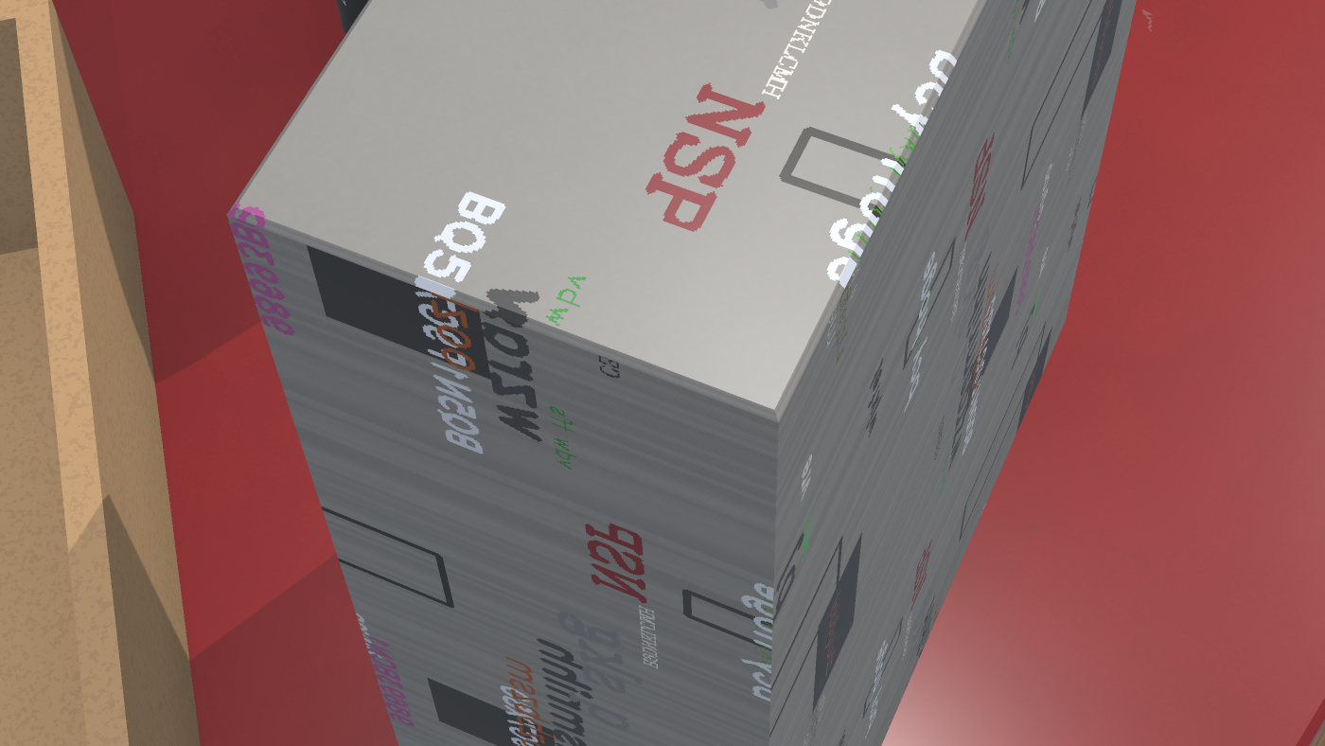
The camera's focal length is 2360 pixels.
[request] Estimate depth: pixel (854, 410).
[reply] About 0.275 m
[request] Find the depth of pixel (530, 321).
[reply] About 0.240 m
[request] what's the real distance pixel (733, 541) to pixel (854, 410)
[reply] About 0.025 m
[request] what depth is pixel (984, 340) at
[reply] About 0.370 m
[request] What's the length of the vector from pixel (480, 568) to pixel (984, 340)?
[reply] About 0.107 m
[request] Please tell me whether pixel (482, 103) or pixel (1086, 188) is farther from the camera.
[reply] Pixel (1086, 188)
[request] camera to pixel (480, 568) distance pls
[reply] About 0.299 m
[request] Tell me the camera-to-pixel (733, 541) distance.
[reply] About 0.260 m
